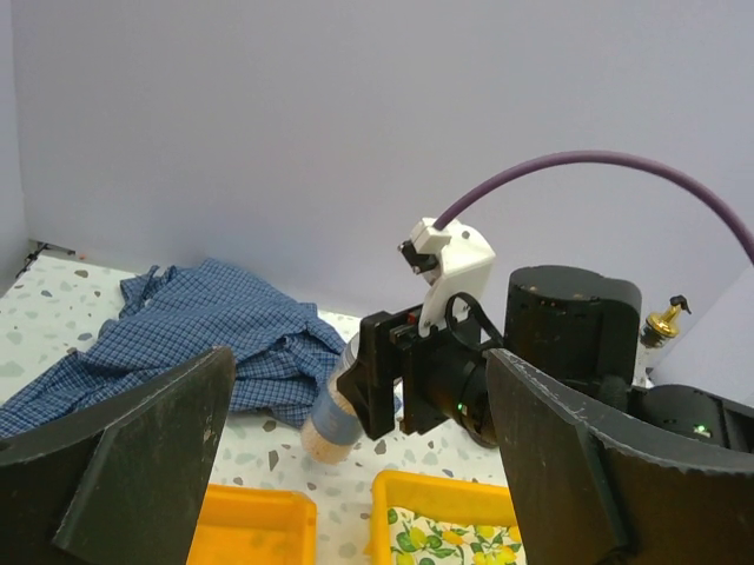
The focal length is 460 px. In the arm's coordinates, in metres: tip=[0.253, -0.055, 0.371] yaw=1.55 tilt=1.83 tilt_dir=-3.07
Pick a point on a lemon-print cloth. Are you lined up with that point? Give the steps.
Lemon-print cloth: pixel (422, 540)
Where the gripper would land if it went straight down: below the image
Gap right in the image ≈ 0.172 m
Gap up in the image ≈ 0.147 m
Image right, in the arm's axes = (cos(yaw), sin(yaw)) = (cos(1.55), sin(1.55)) = (0.021, 1.000)
Image up, in the arm's axes = (-sin(yaw), cos(yaw)) = (-1.000, 0.021)
Move = gap right * image right + gap up * image up = 0.172 * (0.021, 1.000) + 0.147 * (-1.000, 0.021) = (-0.143, 0.175) m
Goal = tip + move = (0.253, -0.055) + (-0.143, 0.175) = (0.110, 0.120) m
Distance to move = sqrt((-0.143)^2 + 0.175^2) = 0.226 m
Lined up (within 0.02 m)? 0.226 >= 0.02, so no
